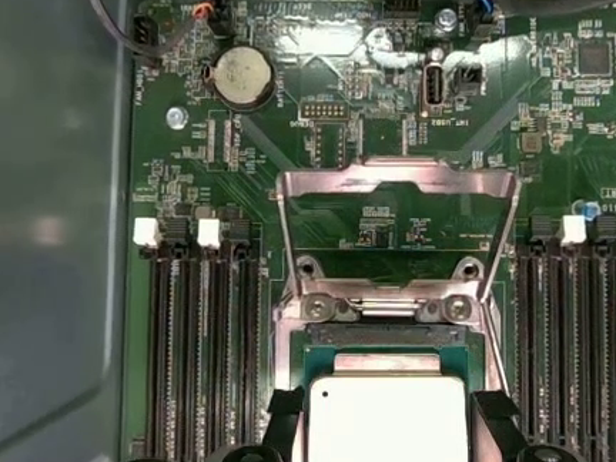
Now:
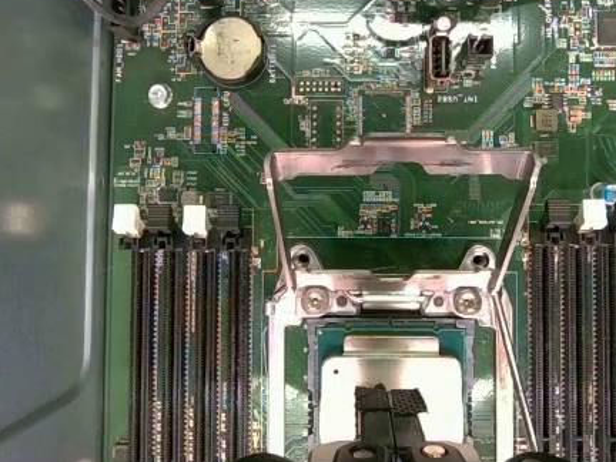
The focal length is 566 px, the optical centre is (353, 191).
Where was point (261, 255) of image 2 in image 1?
[269, 265]
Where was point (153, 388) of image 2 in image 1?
[167, 388]
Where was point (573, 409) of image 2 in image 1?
[556, 409]
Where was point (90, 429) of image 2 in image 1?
[109, 426]
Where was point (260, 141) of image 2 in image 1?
[268, 160]
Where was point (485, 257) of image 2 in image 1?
[475, 268]
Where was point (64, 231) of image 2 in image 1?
[90, 242]
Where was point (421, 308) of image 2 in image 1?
[416, 315]
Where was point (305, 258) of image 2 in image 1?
[310, 268]
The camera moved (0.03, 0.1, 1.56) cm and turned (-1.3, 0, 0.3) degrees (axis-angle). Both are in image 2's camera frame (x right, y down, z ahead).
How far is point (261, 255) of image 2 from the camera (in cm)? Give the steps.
Same point in image 1: (269, 265)
Lens distortion: small
Corrected for the turn = (269, 265) rotated by (1.3, 0, -0.3) degrees = (270, 252)
Disparity in x = 270 - 261 = 9 px, too small to triangulate
Depth ~ 17.8 cm
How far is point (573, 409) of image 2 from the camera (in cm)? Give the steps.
Same point in image 1: (556, 409)
Lens distortion: small
Corrected for the turn = (556, 409) rotated by (1.3, 0, -0.3) degrees = (555, 393)
Disparity in x = 555 - 573 = -18 px
Pixels from centre = 555 - 353 = 202 px
Depth = (focal length * move right - pixels from centre * move ahead) / disparity = (566 * 0.03 - 202 * 1.56) / (-18) = (16.98 - 315.12) / (-18) = -298.14 / (-18) = 16.6 cm
